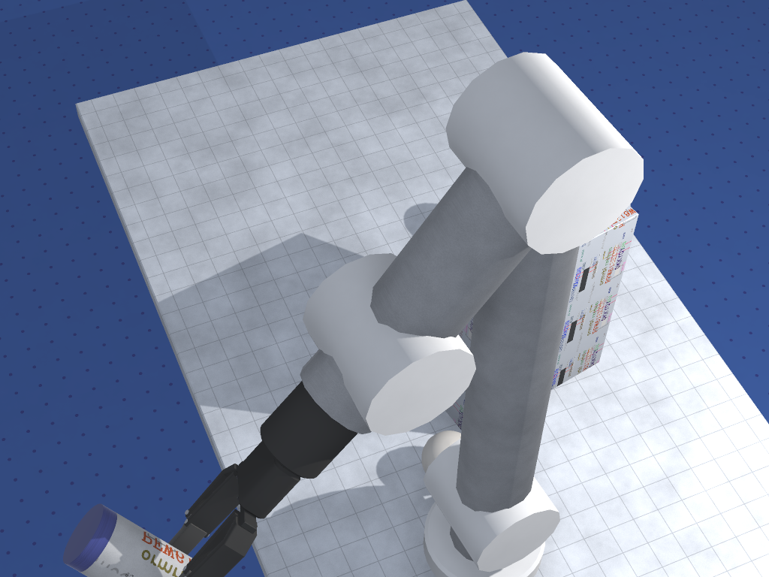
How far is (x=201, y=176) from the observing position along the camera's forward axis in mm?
1891

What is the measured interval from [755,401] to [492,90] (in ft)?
5.66

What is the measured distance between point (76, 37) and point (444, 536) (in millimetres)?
2033

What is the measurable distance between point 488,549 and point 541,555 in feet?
0.42

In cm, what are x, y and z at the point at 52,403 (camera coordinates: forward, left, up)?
(250.3, 63.4, -22.0)

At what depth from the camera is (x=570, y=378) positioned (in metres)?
1.69

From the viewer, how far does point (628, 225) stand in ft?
4.86

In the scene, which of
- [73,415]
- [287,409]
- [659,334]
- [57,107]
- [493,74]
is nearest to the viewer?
[493,74]

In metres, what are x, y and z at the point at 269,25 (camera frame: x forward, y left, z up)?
(3.190, 0.279, 0.640)

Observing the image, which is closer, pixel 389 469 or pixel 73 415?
pixel 389 469

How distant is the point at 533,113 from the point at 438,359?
224 mm

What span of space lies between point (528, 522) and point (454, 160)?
2.258 feet

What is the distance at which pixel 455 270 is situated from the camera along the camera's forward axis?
1033 millimetres

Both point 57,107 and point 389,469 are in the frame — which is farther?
point 57,107

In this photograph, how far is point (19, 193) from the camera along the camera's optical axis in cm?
283.3

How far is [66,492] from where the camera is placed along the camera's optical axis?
7.829 ft

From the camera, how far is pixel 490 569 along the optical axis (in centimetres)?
143.8

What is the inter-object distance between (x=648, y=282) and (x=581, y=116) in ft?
2.83

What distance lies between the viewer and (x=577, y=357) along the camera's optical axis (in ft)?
5.43

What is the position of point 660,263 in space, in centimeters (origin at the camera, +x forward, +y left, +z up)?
(275.6, -58.1, 5.3)

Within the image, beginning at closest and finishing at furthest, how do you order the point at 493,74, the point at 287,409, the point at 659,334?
the point at 493,74 → the point at 287,409 → the point at 659,334

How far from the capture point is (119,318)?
8.638 ft

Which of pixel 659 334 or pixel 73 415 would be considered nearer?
pixel 659 334
